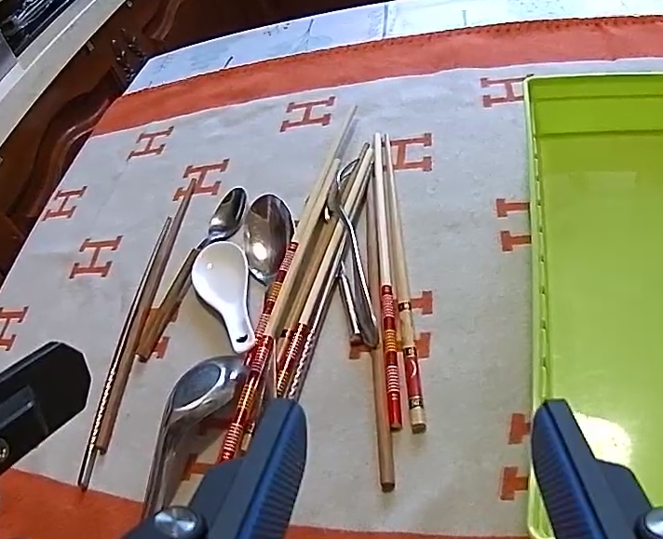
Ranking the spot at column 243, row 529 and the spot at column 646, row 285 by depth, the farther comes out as the spot at column 646, row 285.
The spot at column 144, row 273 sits 42.4 centimetres from the camera.
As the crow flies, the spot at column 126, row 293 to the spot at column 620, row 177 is 36.3 centimetres.
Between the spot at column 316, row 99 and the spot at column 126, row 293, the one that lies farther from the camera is the spot at column 316, row 99.
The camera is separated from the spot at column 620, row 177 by 33.5 centimetres.
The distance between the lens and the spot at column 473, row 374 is 28.7 centimetres.
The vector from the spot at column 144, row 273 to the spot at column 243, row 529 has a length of 36.5 centimetres.
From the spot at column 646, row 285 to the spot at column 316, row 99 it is 33.4 centimetres.
